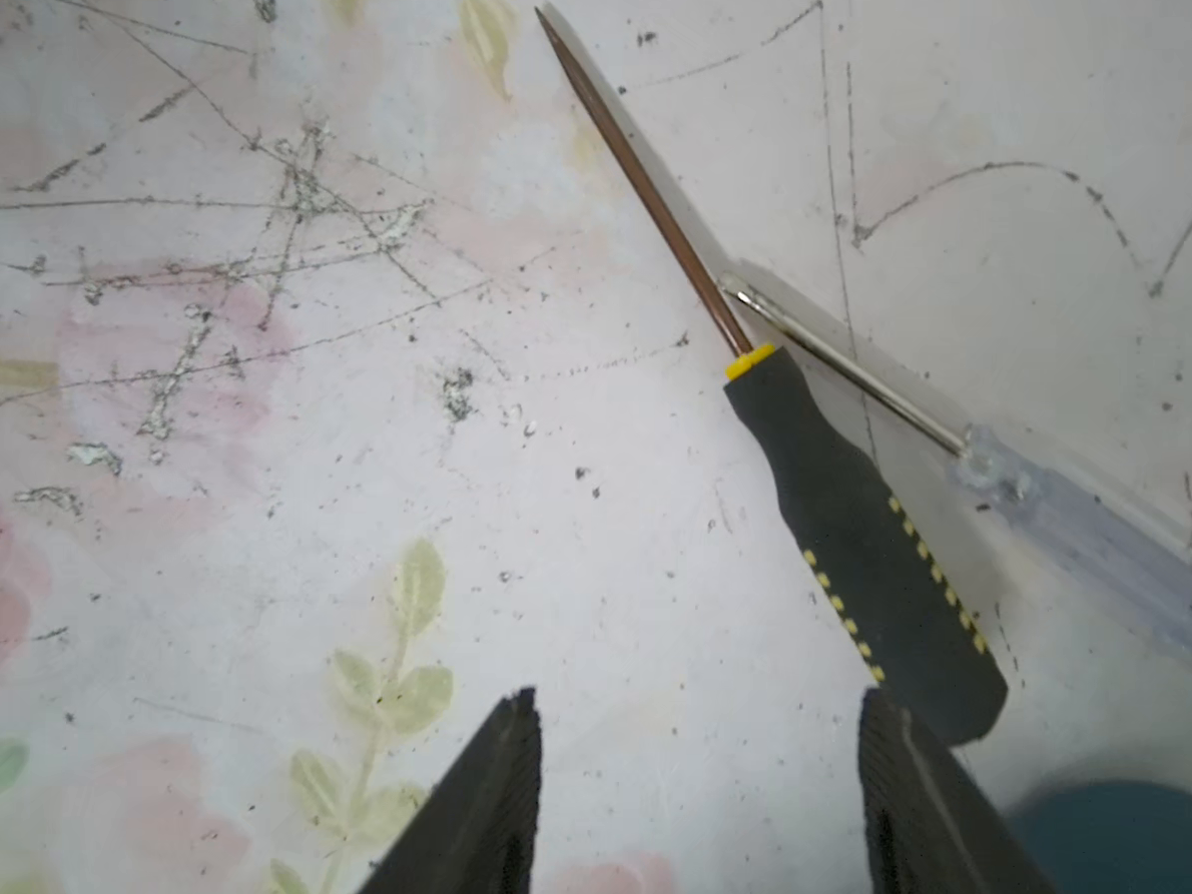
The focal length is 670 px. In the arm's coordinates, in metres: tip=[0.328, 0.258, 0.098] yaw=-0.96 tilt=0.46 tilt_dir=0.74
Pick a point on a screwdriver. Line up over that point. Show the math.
Screwdriver: at (900, 609)
Going straight down, the gripper lands at: (717, 551)
Gap right in the image ≈ 0.041 m
Gap up in the image ≈ -0.003 m
Image right, in the arm's axes = (cos(yaw), sin(yaw)) = (cos(-0.96), sin(-0.96)) = (0.574, -0.819)
Image up, in the arm's axes = (-sin(yaw), cos(yaw)) = (0.819, 0.574)
Move = gap right · image right + gap up · image up = 0.041 · (0.574, -0.819) + (-0.003) · (0.819, 0.574) = (0.021, -0.035) m
Target = tip + move = (0.328, 0.258) + (0.021, -0.035) = (0.349, 0.223) m
Distance to move = √(0.021² + (-0.035)²) = 0.041 m
Lined up before the move (within 0.02 m)? 0.041 ≥ 0.02, so no
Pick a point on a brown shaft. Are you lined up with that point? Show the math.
Brown shaft: at (573, 67)
Going straight down, the gripper lands at: (717, 551)
Gap right in the image ≈ -0.039 m
Gap up in the image ≈ 0.118 m
Image right, in the arm's axes = (cos(yaw), sin(yaw)) = (cos(-0.96), sin(-0.96)) = (0.574, -0.819)
Image up, in the arm's axes = (-sin(yaw), cos(yaw)) = (0.819, 0.574)
Move = gap right · image right + gap up · image up = -0.039 · (0.574, -0.819) + 0.118 · (0.819, 0.574) = (0.074, 0.100) m
Target = tip + move = (0.328, 0.258) + (0.074, 0.100) = (0.402, 0.358) m
Distance to move = √(0.074² + 0.100²) = 0.124 m
Lined up (within 0.02 m)? 0.124 ≥ 0.02, so no
